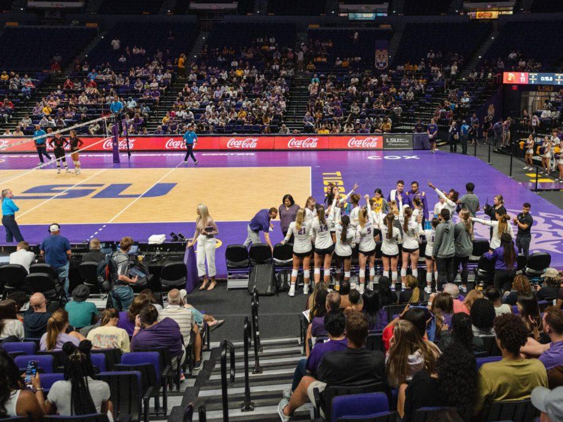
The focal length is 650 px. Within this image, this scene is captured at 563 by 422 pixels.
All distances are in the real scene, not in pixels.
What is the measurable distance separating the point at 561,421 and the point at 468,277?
1063cm

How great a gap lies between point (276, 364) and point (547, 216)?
1342 cm

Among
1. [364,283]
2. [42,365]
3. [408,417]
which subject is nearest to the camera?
[408,417]

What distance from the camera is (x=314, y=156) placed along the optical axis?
111 ft

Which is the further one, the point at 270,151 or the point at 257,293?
the point at 270,151

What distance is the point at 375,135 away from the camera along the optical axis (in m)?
36.4

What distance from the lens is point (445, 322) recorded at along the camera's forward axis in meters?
7.98

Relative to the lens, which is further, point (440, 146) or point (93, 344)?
point (440, 146)

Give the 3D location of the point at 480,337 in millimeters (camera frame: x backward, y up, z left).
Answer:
(-7230, -1409, -2218)

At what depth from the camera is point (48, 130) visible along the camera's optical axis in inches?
1405

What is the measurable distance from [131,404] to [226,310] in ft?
20.2

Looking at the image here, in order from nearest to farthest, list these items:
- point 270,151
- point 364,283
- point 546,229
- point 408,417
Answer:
point 408,417, point 364,283, point 546,229, point 270,151

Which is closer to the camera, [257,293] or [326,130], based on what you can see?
[257,293]

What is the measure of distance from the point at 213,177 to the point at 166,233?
9402 millimetres

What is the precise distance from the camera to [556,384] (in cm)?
560

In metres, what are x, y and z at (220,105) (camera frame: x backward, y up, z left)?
(-39.84, 6.54, 3.77)

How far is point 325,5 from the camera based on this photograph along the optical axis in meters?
53.5

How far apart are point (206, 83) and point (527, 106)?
20.7 metres

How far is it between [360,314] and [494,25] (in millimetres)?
48334

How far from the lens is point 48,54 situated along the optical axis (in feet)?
157

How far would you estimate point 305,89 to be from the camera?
144 ft

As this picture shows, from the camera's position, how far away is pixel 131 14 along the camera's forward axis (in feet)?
173

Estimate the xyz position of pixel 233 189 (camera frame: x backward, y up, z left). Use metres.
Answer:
(-24.57, 0.81, 1.82)
